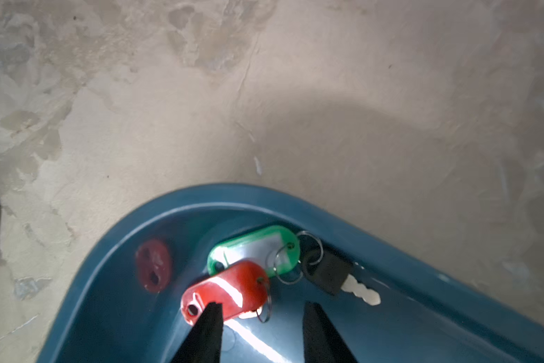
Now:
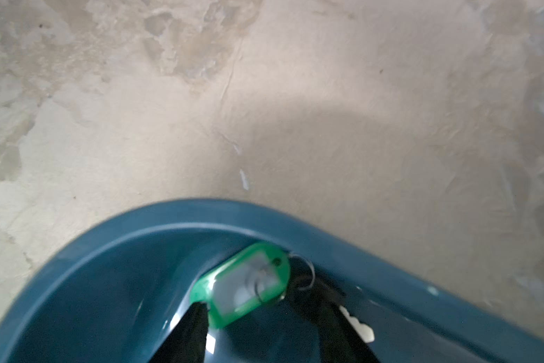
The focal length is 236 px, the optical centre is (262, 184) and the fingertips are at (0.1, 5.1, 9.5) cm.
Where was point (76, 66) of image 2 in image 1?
[107, 57]
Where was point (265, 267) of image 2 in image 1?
[279, 249]
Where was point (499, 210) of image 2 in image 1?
[494, 201]
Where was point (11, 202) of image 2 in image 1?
[54, 179]
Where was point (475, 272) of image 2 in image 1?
[465, 257]
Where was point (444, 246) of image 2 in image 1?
[438, 232]
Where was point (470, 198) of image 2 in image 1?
[467, 189]
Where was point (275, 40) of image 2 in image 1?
[290, 34]
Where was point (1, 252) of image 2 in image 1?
[46, 222]
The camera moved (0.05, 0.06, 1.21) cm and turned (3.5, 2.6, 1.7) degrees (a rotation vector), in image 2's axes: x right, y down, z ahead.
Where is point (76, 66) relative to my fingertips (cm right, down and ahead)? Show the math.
Same point in image 1: (107, 57)
Lens distortion: small
Corrected for the turn = (107, 57) rotated by (-3.5, -2.6, -1.7) degrees = (93, 76)
Parallax in x = 93 − 76 = 17 px
Pixels from centre = 93 − 262 = -169 px
Depth = (focal length × move right − pixels from centre × move ahead) / parallax = (236 × 0.05 − (-169) × 1.21) / 17 = (11.8 − (-204.49)) / 17 = 216.29 / 17 = 12.7 cm
Right of the camera ≈ -10.0 cm
Down from the camera ≈ -5.9 cm
From the fingertips = (right, down, depth) − fingertips = (-10.0, -5.9, 12.7) − (0.1, 5.1, 9.5) = (-10.1, -11.0, 3.2) cm
Would the fingertips close on that exact spot? no
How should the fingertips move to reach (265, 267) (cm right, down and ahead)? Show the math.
Same point in image 1: (279, 249)
Lens distortion: small
Corrected for the turn = (279, 249) rotated by (-3.5, -2.6, -1.7) degrees = (271, 264)
Parallax in x = 271 − 265 = 6 px, too small to triangulate
Estimated depth ≈ 10.2 cm
Right of the camera ≈ 0.2 cm
Down from the camera ≈ 3.3 cm
From the fingertips = (right, down, depth) − fingertips = (0.2, 3.3, 10.2) − (0.1, 5.1, 9.5) = (0.1, -1.8, 0.7) cm
Would the fingertips close on that exact spot? maybe
